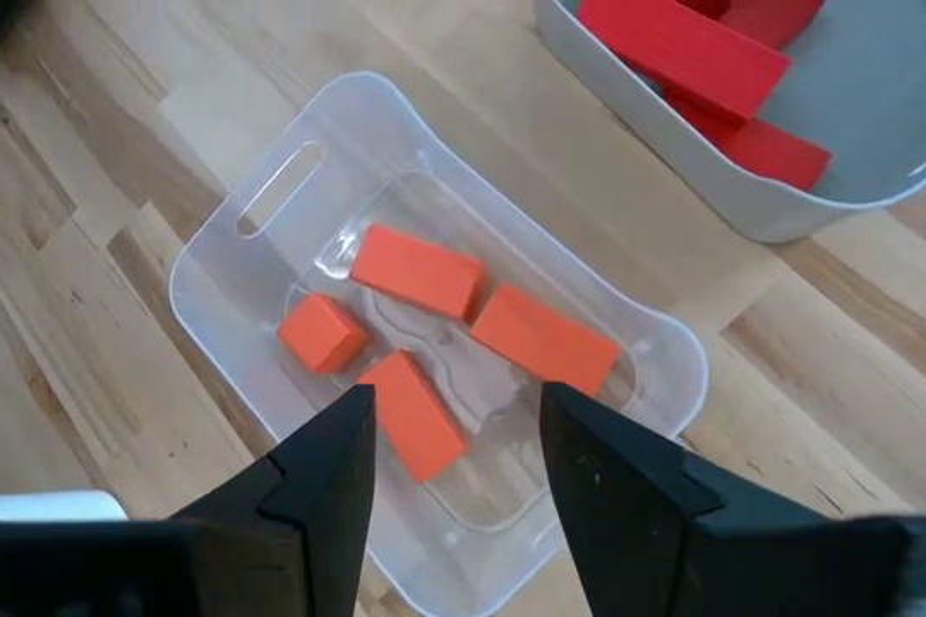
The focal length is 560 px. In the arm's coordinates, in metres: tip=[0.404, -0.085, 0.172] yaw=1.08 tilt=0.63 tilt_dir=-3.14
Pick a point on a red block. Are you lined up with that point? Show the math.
Red block: at (707, 62)
Going straight down, the gripper lands at: (549, 411)
Gap right in the picture ≈ 0.077 m
Gap up in the picture ≈ 0.150 m
Picture right, in the arm's axes = (cos(yaw), sin(yaw)) = (cos(1.08), sin(1.08)) = (0.471, 0.882)
Picture up, in the arm's axes = (-sin(yaw), cos(yaw)) = (-0.882, 0.471)
Move = gap right * picture right + gap up * picture up = 0.077 * (0.471, 0.882) + 0.150 * (-0.882, 0.471) = (-0.096, 0.139) m
Target = tip + move = (0.404, -0.085) + (-0.096, 0.139) = (0.308, 0.054) m
Length of the move = sqrt((-0.096)^2 + 0.139^2) = 0.169 m
Lined up (within 0.02 m)? 0.169 >= 0.02, so no
